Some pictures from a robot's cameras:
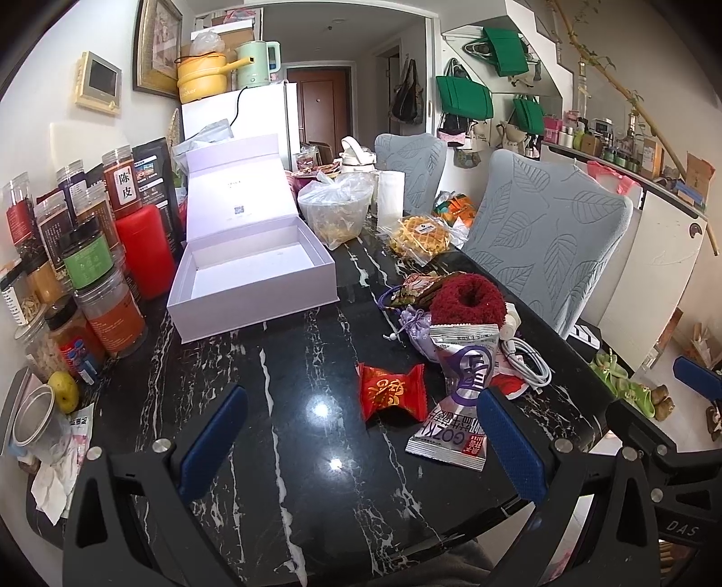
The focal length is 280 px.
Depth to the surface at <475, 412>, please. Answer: approx. 188 millimeters
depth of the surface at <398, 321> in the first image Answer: approx. 338 millimeters
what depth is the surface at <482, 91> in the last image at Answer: approx. 1456 millimeters
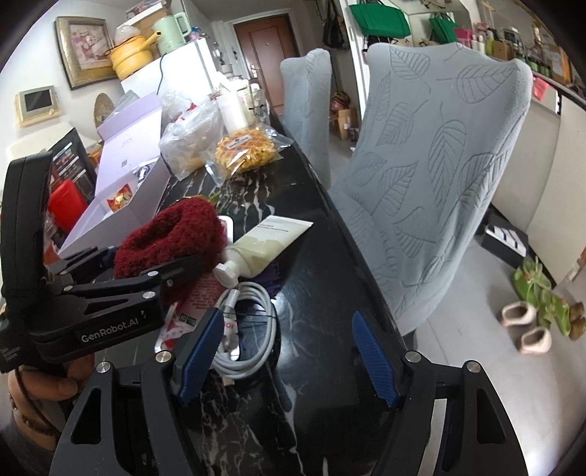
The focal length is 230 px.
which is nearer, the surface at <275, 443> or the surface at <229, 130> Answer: the surface at <275, 443>
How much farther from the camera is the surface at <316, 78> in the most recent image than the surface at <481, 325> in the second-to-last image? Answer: 268 millimeters
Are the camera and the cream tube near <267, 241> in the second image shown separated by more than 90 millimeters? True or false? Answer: true
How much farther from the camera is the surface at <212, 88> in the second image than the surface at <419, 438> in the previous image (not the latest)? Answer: 678 millimeters
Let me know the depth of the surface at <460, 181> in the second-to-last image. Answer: approx. 2070 millimeters
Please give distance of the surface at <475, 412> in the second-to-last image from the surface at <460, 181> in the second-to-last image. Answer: approx. 2326 millimeters
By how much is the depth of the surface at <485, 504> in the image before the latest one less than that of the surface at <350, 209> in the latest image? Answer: 408 millimeters
